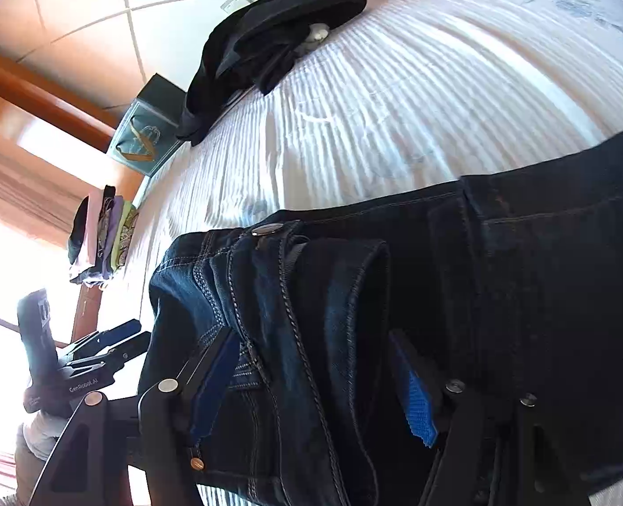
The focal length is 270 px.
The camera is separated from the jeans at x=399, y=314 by 123 millimeters.
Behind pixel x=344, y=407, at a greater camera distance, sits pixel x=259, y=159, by 198 millimeters.
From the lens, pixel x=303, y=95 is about 299 millimeters away.
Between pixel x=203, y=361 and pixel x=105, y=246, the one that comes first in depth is pixel x=203, y=361.
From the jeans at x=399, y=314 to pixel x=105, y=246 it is 704 millimeters.
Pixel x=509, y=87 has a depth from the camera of 135 millimeters.
